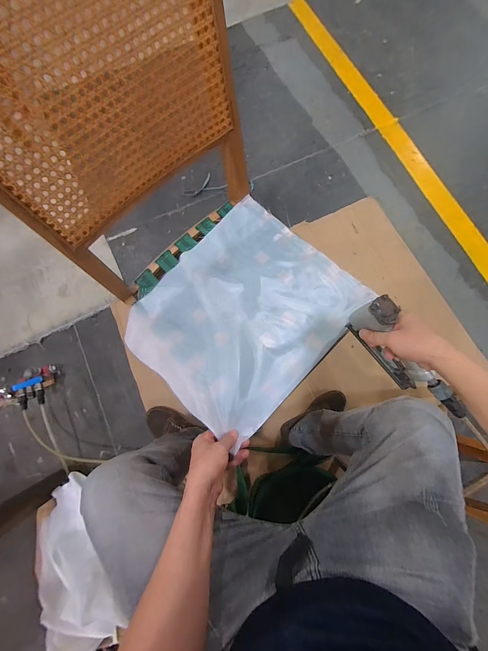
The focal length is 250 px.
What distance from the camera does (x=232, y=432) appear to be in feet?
1.664

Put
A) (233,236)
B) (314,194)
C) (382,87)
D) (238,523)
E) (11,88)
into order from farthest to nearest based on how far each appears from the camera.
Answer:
(382,87)
(314,194)
(233,236)
(238,523)
(11,88)

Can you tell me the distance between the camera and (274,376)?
556 millimetres

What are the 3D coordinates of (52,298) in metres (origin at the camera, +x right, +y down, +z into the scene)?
(-0.821, -0.116, 1.080)

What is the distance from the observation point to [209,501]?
15.89 inches

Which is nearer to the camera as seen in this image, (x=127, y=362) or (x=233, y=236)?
(x=233, y=236)

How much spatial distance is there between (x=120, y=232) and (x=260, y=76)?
1.140 metres

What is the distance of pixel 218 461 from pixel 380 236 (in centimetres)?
112.5

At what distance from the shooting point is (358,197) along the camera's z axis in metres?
1.165

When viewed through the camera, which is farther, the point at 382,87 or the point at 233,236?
the point at 382,87

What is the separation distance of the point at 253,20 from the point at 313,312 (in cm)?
201.3

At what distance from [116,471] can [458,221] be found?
1506 millimetres

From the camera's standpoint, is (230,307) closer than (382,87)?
Yes

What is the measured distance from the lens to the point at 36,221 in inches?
14.97

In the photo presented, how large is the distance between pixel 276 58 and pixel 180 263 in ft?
5.399

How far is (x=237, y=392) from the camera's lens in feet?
1.765

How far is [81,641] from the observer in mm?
653

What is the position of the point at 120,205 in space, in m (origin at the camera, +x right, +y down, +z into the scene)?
(-0.226, -0.221, 0.462)

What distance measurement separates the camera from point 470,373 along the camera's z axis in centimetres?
34.7

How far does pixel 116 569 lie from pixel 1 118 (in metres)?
0.621

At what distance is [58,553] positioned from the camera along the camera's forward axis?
2.276 ft

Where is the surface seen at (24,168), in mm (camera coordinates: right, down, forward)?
(-292, -209, 335)

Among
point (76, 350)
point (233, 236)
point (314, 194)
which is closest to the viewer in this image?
point (233, 236)
